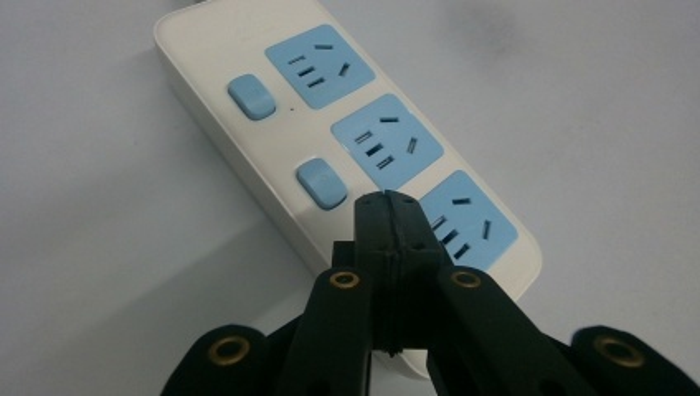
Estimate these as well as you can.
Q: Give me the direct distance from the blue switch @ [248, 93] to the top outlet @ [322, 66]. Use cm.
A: about 3.3 centimetres
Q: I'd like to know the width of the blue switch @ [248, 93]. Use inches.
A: about 0.5 inches
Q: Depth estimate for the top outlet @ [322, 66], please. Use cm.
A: about 14.3 centimetres
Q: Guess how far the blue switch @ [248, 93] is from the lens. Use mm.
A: about 129 millimetres
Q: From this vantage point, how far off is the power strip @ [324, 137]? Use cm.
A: about 13.1 centimetres
